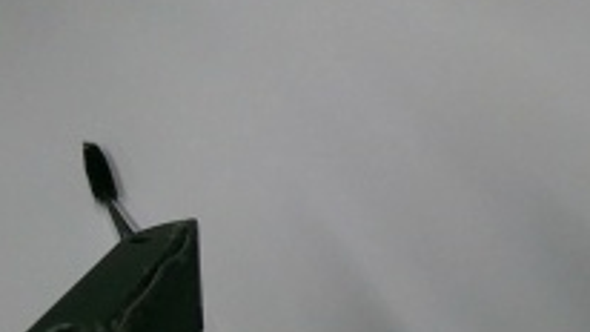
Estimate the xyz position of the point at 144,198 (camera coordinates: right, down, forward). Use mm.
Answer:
(-49, 11, 212)

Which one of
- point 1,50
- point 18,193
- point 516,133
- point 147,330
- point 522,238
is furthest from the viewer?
point 1,50

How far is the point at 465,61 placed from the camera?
0.720 ft

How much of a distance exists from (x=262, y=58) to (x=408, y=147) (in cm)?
7.1

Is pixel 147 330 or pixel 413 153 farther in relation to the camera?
pixel 413 153

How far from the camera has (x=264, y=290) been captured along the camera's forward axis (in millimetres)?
183

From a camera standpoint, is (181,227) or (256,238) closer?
(181,227)

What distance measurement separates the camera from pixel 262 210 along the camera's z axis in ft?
0.656

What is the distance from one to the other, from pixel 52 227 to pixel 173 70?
0.245 ft

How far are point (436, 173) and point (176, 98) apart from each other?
101 millimetres

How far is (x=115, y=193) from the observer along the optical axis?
212 mm

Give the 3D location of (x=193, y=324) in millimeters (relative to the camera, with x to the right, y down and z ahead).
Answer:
(-15, 24, 93)

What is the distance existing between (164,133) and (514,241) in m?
0.126

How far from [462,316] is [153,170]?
11.5cm

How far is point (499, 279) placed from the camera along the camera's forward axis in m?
0.169

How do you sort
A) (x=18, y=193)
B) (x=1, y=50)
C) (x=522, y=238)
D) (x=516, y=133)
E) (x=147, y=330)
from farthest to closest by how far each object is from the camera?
(x=1, y=50)
(x=18, y=193)
(x=516, y=133)
(x=522, y=238)
(x=147, y=330)

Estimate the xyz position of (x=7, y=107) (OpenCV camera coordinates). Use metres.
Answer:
(-0.110, -0.022, 0.253)

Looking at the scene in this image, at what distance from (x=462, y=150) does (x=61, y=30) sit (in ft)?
0.579

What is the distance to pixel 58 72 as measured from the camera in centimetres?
25.8

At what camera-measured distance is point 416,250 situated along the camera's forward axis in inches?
7.10

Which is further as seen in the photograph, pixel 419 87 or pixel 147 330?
pixel 419 87

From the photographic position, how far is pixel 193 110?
232 millimetres

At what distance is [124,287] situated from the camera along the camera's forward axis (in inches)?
3.08
